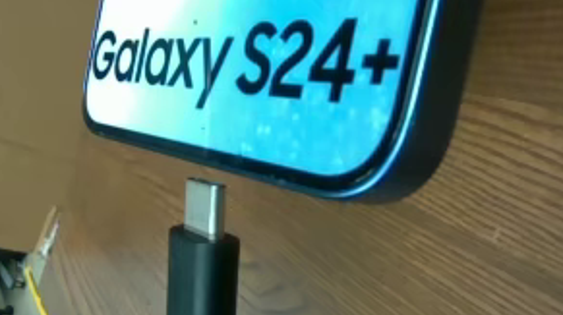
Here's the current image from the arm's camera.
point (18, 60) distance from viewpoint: 0.77 meters
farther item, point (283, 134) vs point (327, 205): Point (327, 205)
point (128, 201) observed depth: 0.69 meters
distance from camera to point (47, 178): 0.83 meters
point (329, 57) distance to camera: 0.07 meters
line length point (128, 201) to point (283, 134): 0.64 meters
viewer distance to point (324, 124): 0.07 meters
